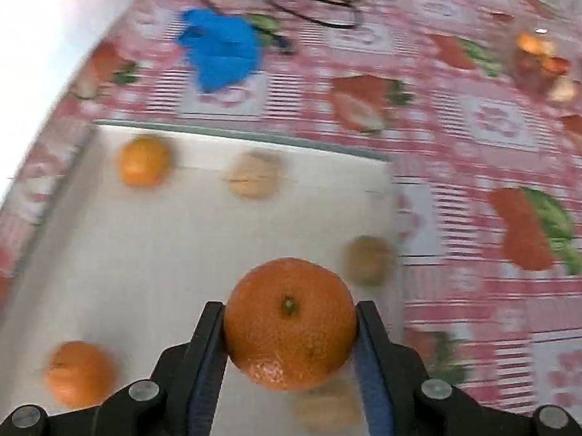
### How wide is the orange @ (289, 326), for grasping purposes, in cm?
Just about 3.5 cm.

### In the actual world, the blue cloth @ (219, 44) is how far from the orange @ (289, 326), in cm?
Roughly 33.4 cm.

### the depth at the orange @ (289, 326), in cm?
Roughly 9.8 cm from the viewpoint.

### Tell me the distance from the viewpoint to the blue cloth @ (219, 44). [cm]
36.3 cm from the camera.

